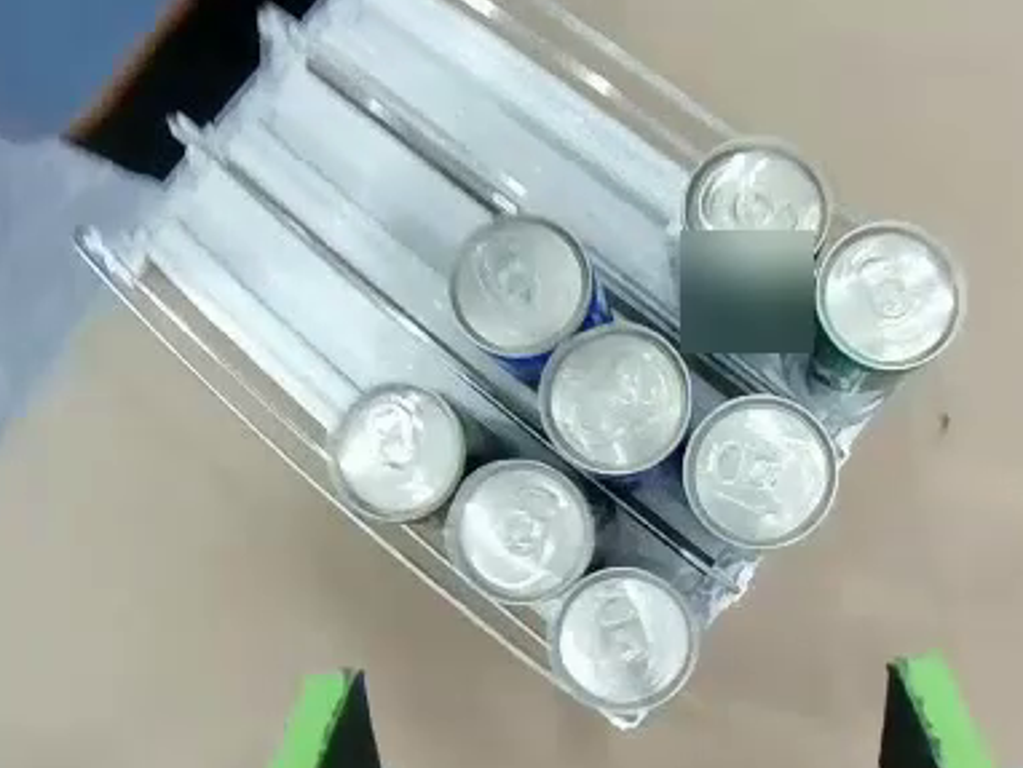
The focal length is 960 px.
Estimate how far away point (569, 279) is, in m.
0.33
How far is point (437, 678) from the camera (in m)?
0.46
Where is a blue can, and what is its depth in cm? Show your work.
Position in the image: (523, 282)
Opposite edges: (472, 339), (578, 245)
Size in pixels = sqrt((578 - 472)**2 + (339 - 245)**2) = 142 px
Physical size ~ 5.0 cm
Distance from the camera = focal length * physical size / size in pixels = 960 * 5.0 / 142 = 33.8 cm
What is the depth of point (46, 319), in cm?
145.5
